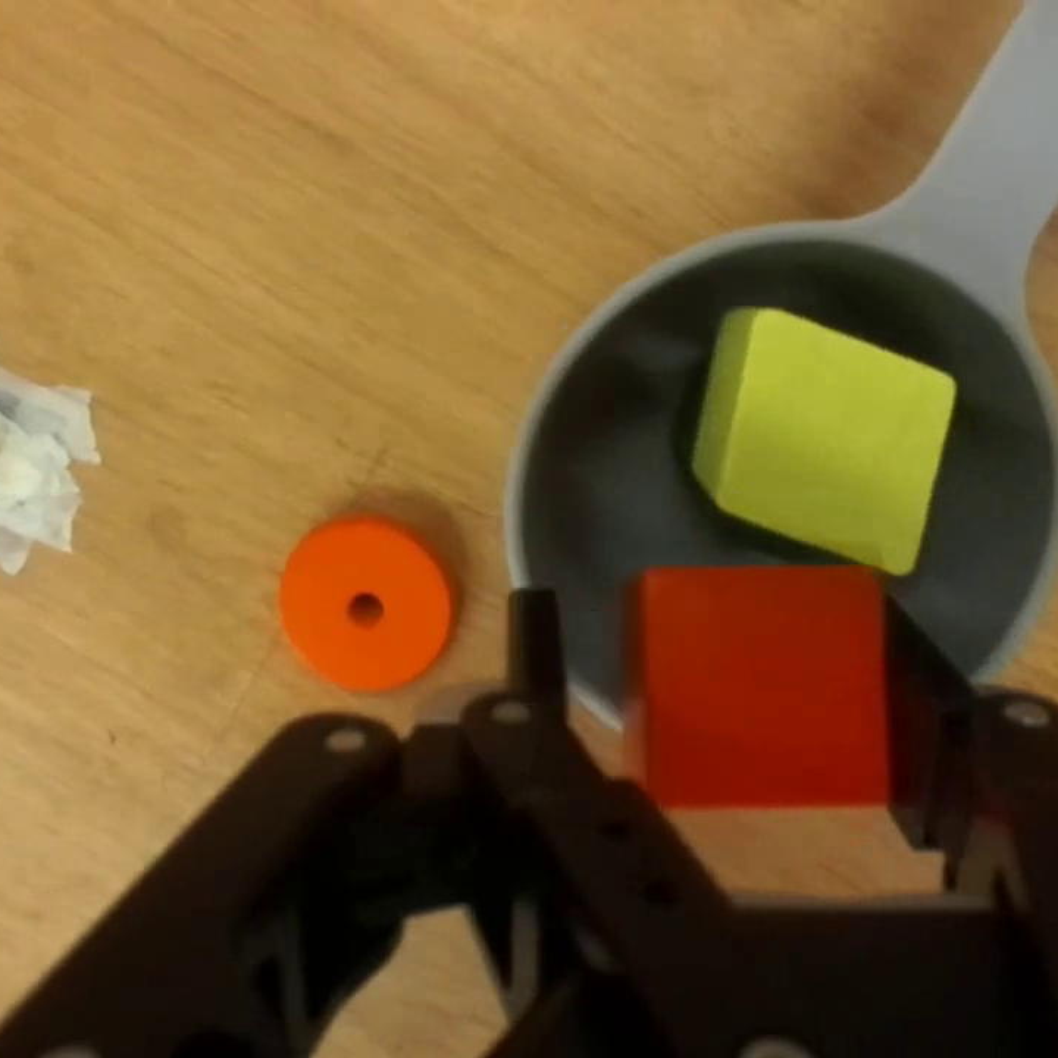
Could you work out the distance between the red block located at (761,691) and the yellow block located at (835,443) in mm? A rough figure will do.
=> ~38 millimetres
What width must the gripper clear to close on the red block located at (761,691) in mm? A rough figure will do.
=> ~35 millimetres
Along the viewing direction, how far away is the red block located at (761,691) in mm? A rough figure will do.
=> ~152 millimetres
